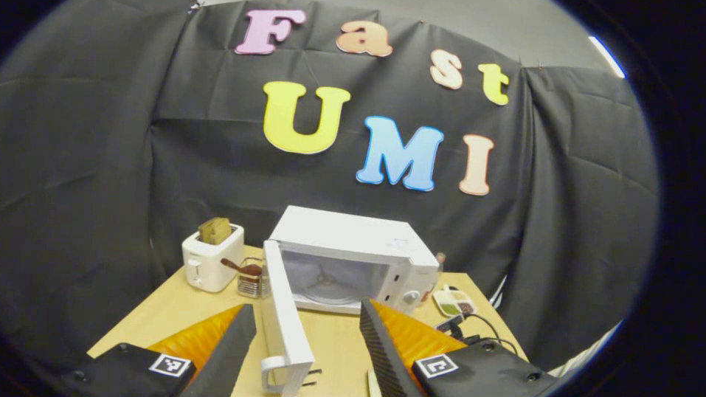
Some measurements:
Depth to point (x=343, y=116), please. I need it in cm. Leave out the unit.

93.5

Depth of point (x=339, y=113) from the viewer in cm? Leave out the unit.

92.7

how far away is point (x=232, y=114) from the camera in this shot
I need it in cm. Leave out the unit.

81.3

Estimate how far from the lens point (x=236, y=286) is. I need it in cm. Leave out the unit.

63.2

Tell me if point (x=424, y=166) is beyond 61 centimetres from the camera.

yep

